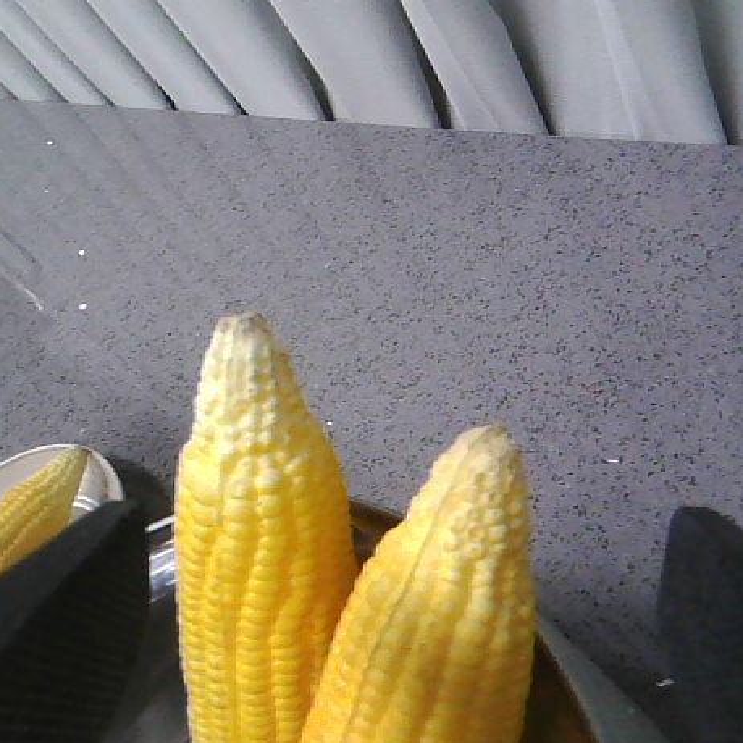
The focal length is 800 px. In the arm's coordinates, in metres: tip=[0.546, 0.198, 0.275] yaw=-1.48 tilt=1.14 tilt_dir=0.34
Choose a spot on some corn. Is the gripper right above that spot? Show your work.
Corn: at (420, 695)
Where the gripper would land: (568, 709)
Offset right in the image ~ -0.020 m
Offset up in the image ~ -0.002 m
Image right, in the arm's axes = (cos(yaw), sin(yaw)) = (cos(-1.48), sin(-1.48)) = (0.091, -0.996)
Image up, in the arm's axes = (-sin(yaw), cos(yaw)) = (0.996, 0.091)
Move = offset right * image right + offset up * image up = -0.020 * (0.091, -0.996) + (-0.002) * (0.996, 0.091) = (-0.004, 0.020) m
New position = tip + move = (0.546, 0.198) + (-0.004, 0.020) = (0.542, 0.218) m
Distance to move = sqrt((-0.004)**2 + 0.020**2) = 0.02040 m
Lined up (within 0.02 m)? 0.02040 >= 0.02, so no
